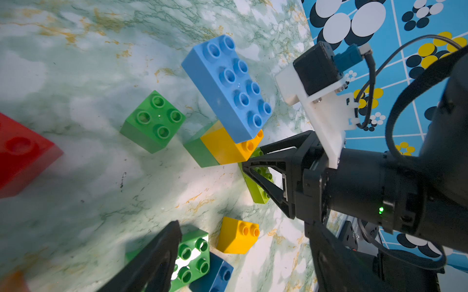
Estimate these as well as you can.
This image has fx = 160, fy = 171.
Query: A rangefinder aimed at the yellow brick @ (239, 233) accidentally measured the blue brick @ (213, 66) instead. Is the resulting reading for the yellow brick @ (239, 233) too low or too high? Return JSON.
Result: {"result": "too low"}
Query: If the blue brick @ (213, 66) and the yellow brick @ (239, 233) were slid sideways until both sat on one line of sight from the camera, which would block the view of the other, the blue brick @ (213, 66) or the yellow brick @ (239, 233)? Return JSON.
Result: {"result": "the blue brick"}
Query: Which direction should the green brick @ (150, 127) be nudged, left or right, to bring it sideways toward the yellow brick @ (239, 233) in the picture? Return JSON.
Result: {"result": "right"}
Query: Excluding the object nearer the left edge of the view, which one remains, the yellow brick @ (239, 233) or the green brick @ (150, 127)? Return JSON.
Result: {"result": "the yellow brick"}
